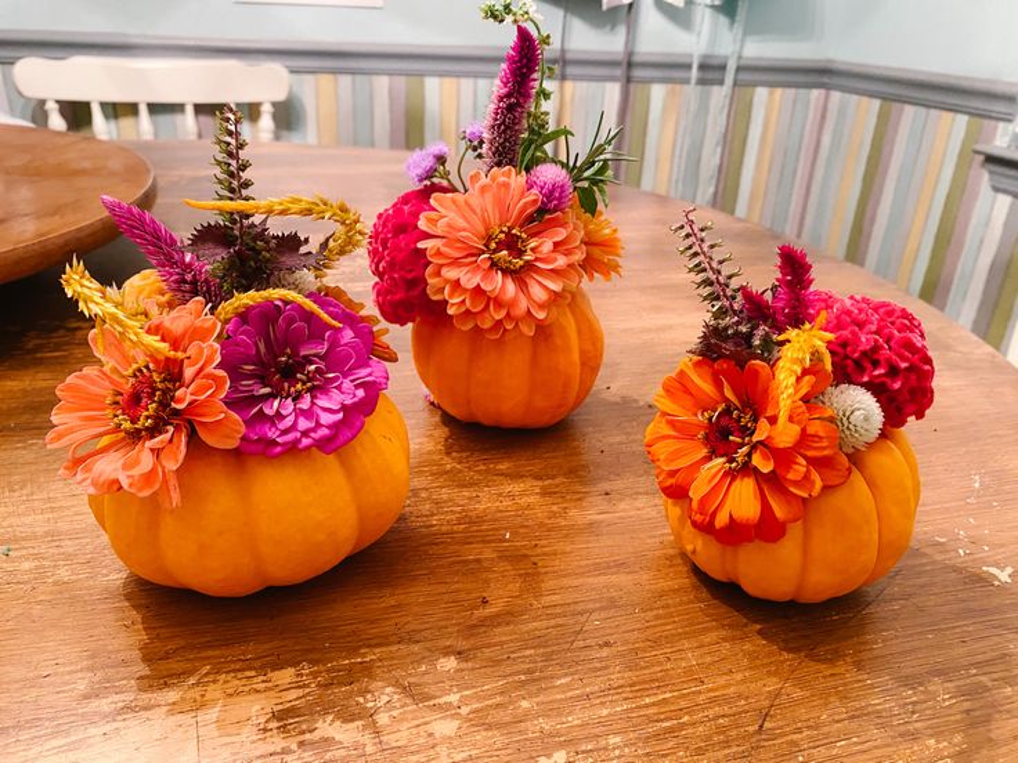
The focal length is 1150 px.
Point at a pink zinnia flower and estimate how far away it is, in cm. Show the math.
Pixel: (144, 407)
Edge pixels: (68, 477), (219, 328)
Size in pixels = √((219 − 68)² + (477 − 328)²) = 212 px
Real size ≈ 6.7 cm
Distance from the camera = focal length × real size ÷ size in pixels = 1150 × 6.7 ÷ 212 = 36.3 cm
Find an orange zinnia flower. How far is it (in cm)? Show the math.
Pixel: (742, 447)
Edge pixels: (656, 402), (841, 483)
Size in pixels = √((841 − 656)² + (483 − 402)²) = 202 px
Real size ≈ 6.8 cm
Distance from the camera = focal length × real size ÷ size in pixels = 1150 × 6.8 ÷ 202 = 38.7 cm
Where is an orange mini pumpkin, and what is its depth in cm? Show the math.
Pixel: (263, 513)
Edge pixels: (116, 552), (407, 474)
Size in pixels = √((407 − 116)² + (552 − 474)²) = 301 px
Real size ≈ 10.0 cm
Distance from the camera = focal length × real size ÷ size in pixels = 1150 × 10.0 ÷ 301 = 38.2 cm
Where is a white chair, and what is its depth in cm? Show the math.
Pixel: (151, 86)
Edge pixels: (15, 83), (287, 91)
Size in pixels = √((287 − 15)² + (91 − 83)²) = 272 px
Real size ≈ 36.0 cm
Distance from the camera = focal length × real size ÷ size in pixels = 1150 × 36.0 ÷ 272 = 152.2 cm
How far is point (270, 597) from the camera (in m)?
0.410
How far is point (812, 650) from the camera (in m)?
0.396
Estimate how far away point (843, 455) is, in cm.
38.6
